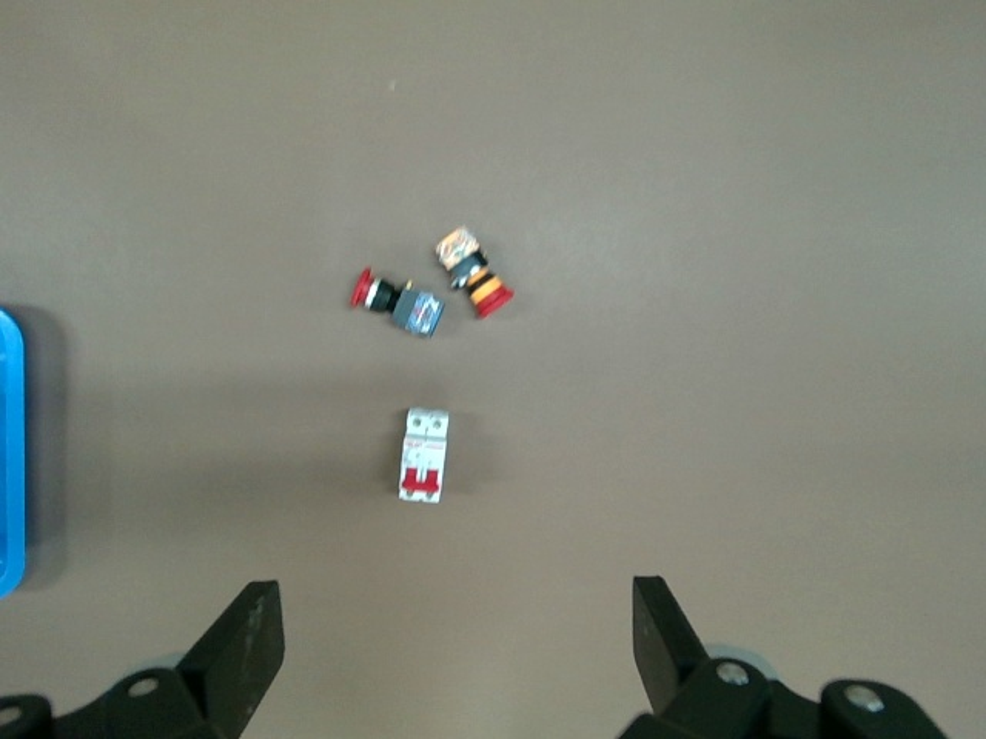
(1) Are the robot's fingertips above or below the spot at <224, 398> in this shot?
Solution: Below.
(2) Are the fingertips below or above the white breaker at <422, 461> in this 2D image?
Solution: Below.
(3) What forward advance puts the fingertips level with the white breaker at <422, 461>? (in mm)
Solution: 333mm.
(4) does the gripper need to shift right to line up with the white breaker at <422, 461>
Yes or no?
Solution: No.
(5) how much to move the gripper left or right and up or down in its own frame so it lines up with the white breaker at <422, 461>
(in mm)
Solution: 48mm left, 54mm down.
